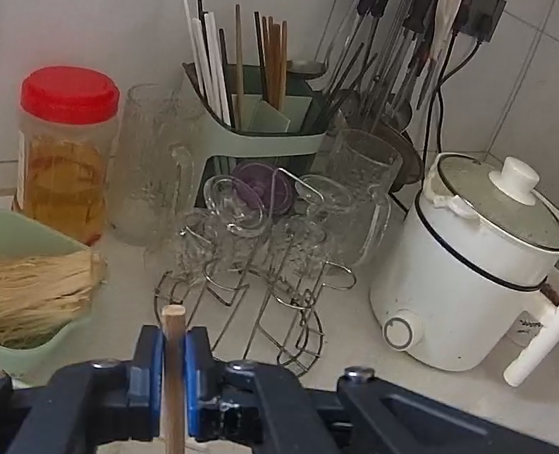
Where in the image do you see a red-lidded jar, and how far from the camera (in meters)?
(67, 155), 0.432 meters

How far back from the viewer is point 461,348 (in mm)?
525

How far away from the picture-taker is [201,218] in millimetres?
442

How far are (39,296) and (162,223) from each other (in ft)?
0.672

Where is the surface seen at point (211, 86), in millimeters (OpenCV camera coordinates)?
(-63, -134, 488)

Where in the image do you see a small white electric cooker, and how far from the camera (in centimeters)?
[465,268], 47.5 centimeters

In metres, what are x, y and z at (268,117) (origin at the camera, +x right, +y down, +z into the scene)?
(-0.010, -0.118, 0.564)

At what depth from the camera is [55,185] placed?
1.451 ft

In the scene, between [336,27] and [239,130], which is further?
[336,27]

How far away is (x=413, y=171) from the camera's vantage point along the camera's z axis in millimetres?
658

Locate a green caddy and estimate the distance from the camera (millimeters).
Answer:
(261,113), 567 millimeters

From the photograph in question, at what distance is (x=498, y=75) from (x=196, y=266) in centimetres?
82.6

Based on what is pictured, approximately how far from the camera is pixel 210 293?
51.7 cm

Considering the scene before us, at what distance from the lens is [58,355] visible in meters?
0.388

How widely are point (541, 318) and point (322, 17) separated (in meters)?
0.440

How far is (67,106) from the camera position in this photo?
41.1cm

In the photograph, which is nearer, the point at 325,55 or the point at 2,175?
the point at 2,175

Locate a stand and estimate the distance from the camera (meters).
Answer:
[409,21], 0.584 meters

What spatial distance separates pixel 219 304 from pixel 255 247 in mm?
75

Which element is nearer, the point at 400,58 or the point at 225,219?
the point at 225,219

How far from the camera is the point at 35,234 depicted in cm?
41.2
